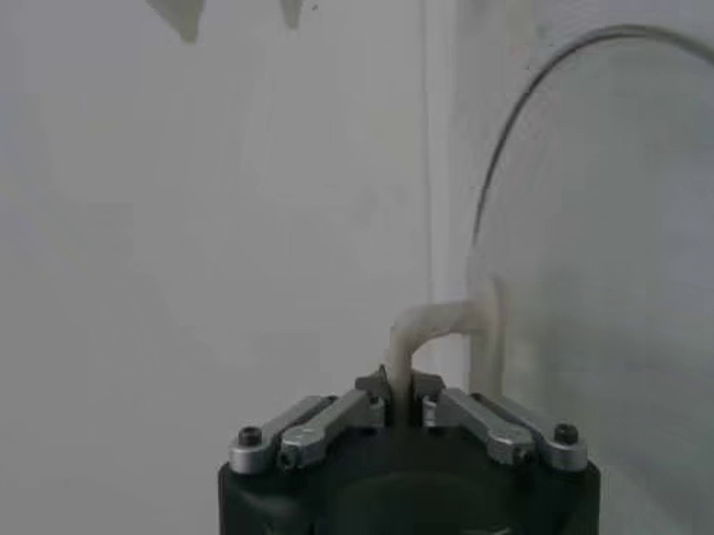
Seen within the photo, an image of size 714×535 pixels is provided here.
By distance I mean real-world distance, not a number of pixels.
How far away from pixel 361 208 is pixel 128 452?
1.217 ft

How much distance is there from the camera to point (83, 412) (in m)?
0.521

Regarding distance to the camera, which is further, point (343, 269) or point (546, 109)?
point (343, 269)

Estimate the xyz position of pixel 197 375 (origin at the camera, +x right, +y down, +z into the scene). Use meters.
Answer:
(-0.176, 0.120, 0.532)

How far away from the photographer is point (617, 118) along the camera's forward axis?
0.181 m

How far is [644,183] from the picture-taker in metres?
0.165

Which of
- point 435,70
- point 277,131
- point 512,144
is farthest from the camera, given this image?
point 277,131

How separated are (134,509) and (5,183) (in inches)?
14.93

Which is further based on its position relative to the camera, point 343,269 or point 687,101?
point 343,269

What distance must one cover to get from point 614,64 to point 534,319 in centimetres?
13.4

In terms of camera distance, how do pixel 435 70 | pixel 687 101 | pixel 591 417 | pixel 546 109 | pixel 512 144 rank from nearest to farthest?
1. pixel 687 101
2. pixel 591 417
3. pixel 546 109
4. pixel 512 144
5. pixel 435 70

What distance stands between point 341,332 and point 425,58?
316mm

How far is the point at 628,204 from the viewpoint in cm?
17.5

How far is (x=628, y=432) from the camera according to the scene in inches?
7.02

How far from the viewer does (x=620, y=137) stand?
7.05 inches

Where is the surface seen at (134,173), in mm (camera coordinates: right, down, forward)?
(-245, -103, 532)

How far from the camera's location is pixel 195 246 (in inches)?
21.10

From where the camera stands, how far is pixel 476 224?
36.6 centimetres

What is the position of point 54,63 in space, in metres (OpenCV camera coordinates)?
(-0.330, -0.223, 0.527)

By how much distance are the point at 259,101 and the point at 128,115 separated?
0.144m

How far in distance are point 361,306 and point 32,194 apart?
379 millimetres

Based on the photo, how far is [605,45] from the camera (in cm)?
18.7

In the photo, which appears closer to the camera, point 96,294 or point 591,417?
point 591,417
